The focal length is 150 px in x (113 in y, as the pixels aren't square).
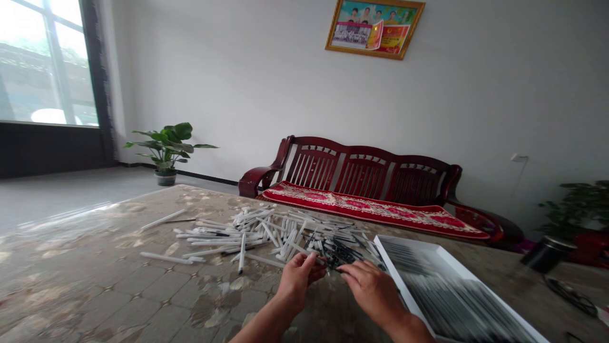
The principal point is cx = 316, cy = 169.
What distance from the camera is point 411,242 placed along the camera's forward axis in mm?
567

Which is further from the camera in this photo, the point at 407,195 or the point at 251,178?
the point at 407,195

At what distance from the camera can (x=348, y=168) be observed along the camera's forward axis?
4.897 feet

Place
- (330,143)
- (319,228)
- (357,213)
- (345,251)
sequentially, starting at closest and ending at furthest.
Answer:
(345,251) → (319,228) → (357,213) → (330,143)

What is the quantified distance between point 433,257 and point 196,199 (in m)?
0.943

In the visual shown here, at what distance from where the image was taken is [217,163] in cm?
170.4

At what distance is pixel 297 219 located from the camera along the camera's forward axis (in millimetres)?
606

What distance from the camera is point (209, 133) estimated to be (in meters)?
1.604

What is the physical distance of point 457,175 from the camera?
4.762 feet

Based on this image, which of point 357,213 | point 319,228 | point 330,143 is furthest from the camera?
point 330,143

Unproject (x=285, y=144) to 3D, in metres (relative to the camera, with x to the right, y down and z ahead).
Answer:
(-0.302, -0.328, 1.462)

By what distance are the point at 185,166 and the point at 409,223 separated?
2.144 metres

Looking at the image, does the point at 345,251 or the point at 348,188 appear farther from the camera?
the point at 348,188

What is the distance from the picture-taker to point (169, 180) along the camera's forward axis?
5.131 ft

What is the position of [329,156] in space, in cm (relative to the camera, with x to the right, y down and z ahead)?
(12.7, -17.1, 148.0)

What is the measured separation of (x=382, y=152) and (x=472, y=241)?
1055mm

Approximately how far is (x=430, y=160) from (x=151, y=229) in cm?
196.4

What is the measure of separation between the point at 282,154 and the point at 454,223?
163.6cm

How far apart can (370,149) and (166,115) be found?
7.335 feet

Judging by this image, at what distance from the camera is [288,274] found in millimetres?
304

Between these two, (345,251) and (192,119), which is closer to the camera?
(345,251)

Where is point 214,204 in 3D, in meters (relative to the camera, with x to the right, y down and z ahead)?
(-0.419, 0.192, 0.613)

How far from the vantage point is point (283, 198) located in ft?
3.390
